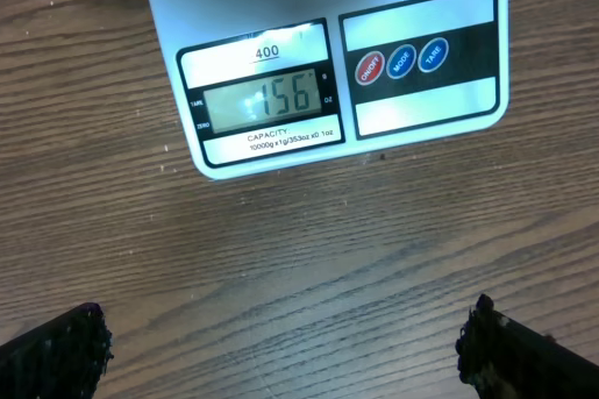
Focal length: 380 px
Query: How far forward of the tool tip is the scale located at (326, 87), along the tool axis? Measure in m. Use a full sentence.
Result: The gripper's remaining advance to be level with the scale located at (326, 87) is 0.105 meters.
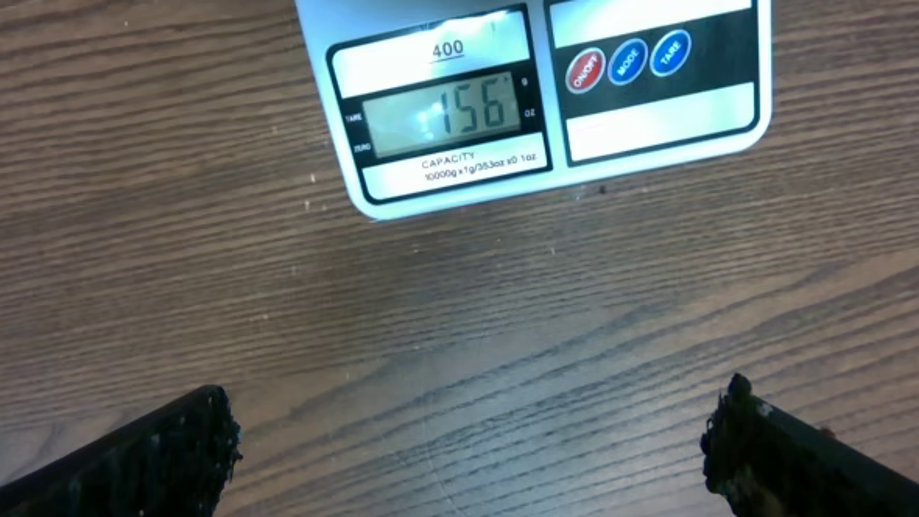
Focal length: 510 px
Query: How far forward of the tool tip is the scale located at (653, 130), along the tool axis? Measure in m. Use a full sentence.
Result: The gripper's remaining advance to be level with the scale located at (653, 130) is 0.104 meters.
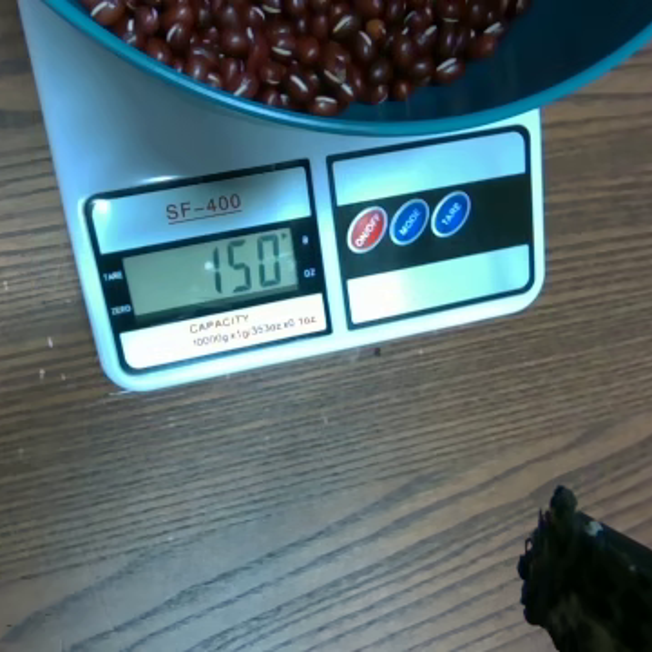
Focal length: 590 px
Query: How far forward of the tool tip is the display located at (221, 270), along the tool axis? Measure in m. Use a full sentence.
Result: The gripper's remaining advance to be level with the display located at (221, 270) is 0.102 meters.
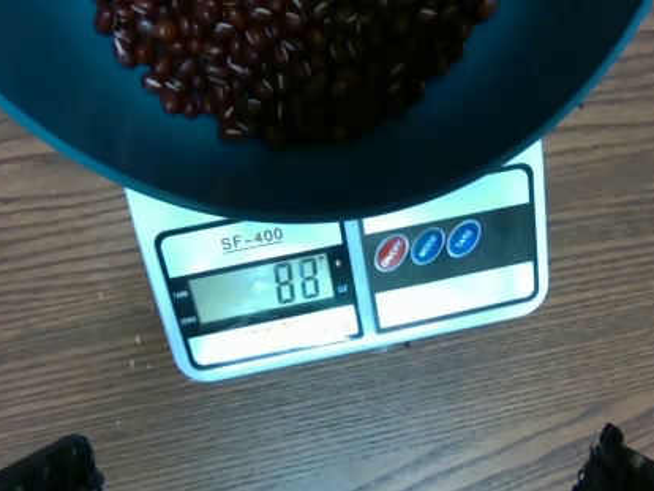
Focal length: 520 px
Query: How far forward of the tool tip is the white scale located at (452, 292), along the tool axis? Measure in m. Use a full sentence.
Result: The gripper's remaining advance to be level with the white scale located at (452, 292) is 0.112 meters.
